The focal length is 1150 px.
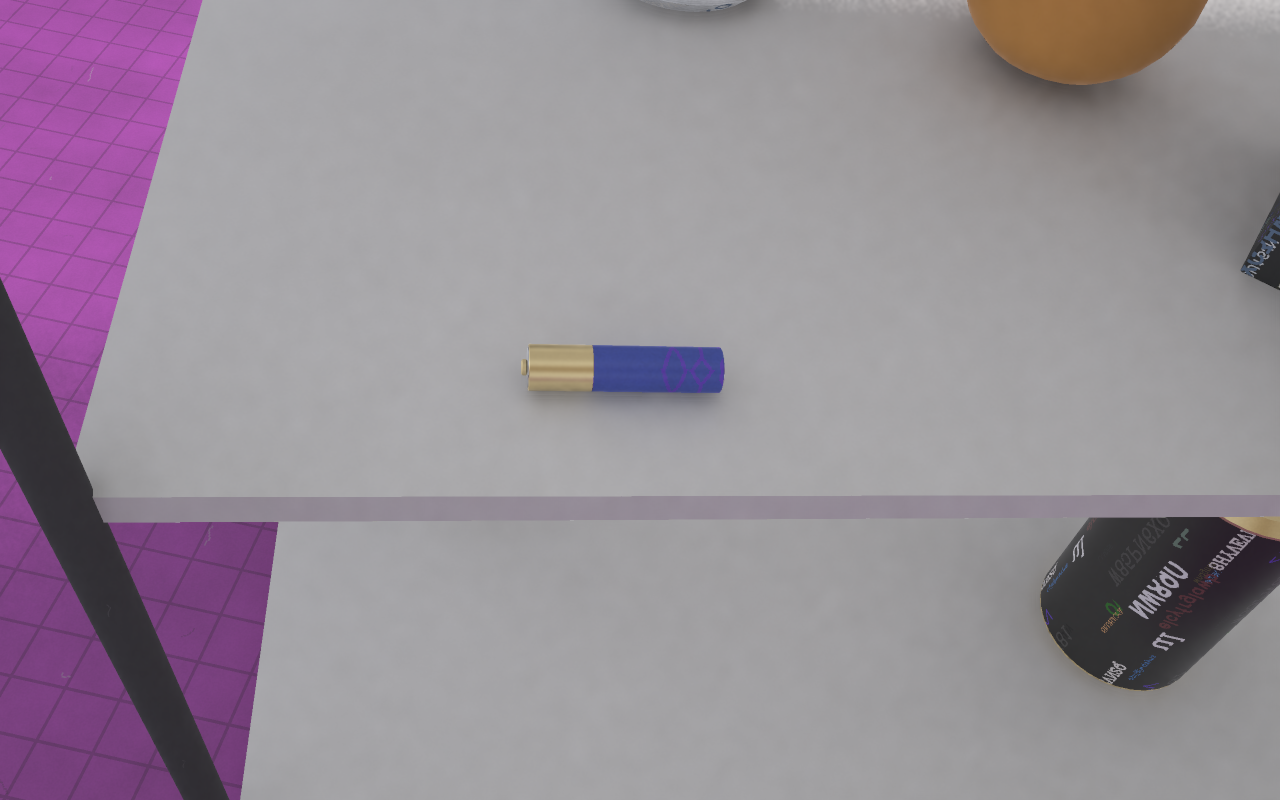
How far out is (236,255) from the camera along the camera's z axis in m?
0.275

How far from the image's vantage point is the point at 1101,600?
44.5 centimetres

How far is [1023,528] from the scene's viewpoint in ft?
1.703

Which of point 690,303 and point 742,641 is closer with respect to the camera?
point 690,303

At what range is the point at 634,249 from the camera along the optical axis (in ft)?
0.959

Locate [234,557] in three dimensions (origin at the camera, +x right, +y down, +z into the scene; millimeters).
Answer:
(-167, 65, 475)

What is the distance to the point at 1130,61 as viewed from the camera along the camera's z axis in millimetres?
334

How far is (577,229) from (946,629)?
27.4 cm

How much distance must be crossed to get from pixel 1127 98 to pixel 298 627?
35.1 centimetres

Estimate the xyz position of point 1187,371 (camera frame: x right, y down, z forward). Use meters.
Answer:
(0.137, -0.007, 0.287)

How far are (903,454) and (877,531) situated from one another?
25.7cm

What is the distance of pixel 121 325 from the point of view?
258 millimetres

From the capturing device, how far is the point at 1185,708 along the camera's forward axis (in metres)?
0.470

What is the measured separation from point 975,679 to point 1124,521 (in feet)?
0.301

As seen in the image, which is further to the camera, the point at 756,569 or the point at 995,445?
the point at 756,569

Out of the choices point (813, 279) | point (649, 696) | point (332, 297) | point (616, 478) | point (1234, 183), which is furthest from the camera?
point (649, 696)

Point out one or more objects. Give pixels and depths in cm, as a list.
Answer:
- battery [623,368]: 25.4 cm

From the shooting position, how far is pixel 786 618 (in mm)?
476
